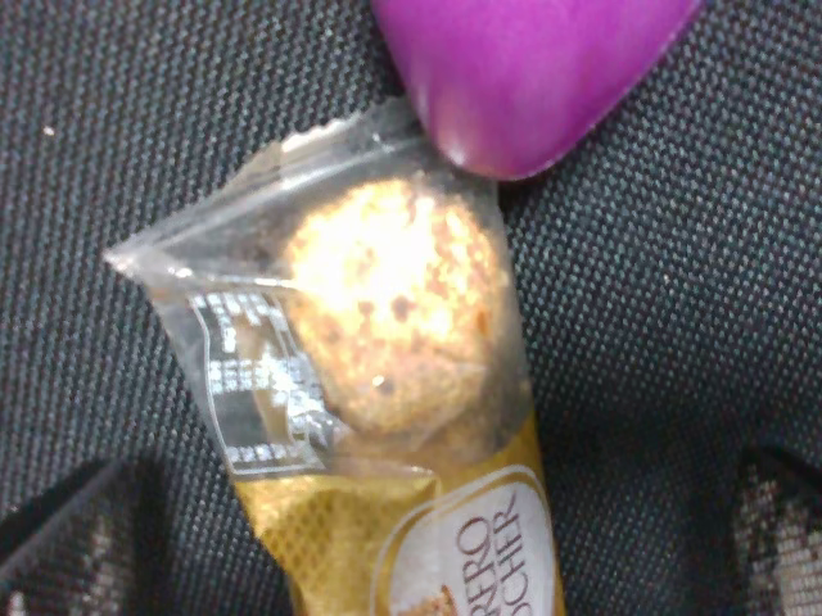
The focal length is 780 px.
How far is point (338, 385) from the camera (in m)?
0.105
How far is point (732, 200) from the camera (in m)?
0.125
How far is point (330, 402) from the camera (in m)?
0.106
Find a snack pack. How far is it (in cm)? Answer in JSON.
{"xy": [332, 294], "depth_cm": 10.3}
